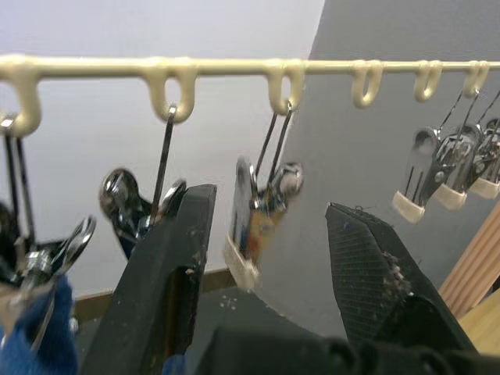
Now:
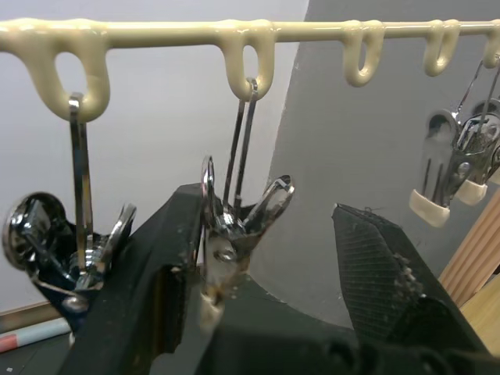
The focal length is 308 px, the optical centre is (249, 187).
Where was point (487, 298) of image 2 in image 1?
[483, 311]
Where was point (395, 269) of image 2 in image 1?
on the gripper
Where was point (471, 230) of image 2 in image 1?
[469, 246]
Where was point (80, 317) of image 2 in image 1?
on the gripper
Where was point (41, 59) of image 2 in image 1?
moved
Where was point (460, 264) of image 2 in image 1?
[458, 279]
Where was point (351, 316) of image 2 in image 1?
on the gripper
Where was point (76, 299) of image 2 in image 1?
on the gripper
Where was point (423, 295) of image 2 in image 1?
on the gripper
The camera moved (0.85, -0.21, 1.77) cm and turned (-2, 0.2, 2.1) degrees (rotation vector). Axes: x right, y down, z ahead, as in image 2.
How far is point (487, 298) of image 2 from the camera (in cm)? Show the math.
Match in image 1: (483, 311)
Lens distortion: small
Corrected for the turn = (483, 311) rotated by (2, -0.2, -2.1) degrees = (482, 290)
Shift in y = 290 − 298 = -8 px, too small to triangulate
Depth by eye ≈ 34.8 cm
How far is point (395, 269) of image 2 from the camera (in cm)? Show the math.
Match in image 1: it moves with the camera, so can't triangulate
Depth by eye ≈ 7.0 cm
